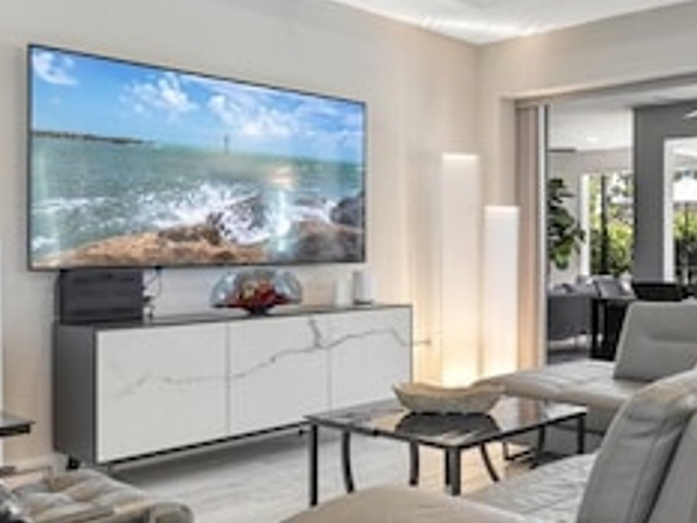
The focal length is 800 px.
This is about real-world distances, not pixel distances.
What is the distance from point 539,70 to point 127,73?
2990mm

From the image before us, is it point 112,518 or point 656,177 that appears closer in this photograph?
point 112,518

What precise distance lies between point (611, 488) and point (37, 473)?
2.30 metres

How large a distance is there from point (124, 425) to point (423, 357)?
2436 mm

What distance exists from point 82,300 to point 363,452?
5.50 ft

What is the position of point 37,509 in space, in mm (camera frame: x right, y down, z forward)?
(-808, 692, 2622)

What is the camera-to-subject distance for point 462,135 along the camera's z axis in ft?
21.8

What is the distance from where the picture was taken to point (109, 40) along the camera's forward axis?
4959 mm

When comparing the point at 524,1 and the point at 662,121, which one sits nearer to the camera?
the point at 524,1

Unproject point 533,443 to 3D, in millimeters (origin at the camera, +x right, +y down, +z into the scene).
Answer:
(941, 916, 3941)

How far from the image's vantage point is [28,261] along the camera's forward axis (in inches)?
185

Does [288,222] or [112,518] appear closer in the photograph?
[112,518]

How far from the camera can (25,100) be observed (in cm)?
469

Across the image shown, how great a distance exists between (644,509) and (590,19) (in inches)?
190

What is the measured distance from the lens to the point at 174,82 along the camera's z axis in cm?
505

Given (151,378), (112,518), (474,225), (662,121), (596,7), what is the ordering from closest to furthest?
(112,518), (151,378), (596,7), (474,225), (662,121)

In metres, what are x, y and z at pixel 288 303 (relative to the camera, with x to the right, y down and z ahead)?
(-0.30, 0.26, 5.36)

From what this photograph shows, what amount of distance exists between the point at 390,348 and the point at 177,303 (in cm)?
130

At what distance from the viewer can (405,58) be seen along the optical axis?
6213mm

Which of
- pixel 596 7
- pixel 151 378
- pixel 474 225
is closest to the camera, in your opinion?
pixel 151 378

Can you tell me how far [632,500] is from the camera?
5.49ft

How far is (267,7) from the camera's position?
552 centimetres

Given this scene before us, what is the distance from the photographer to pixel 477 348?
6.48m
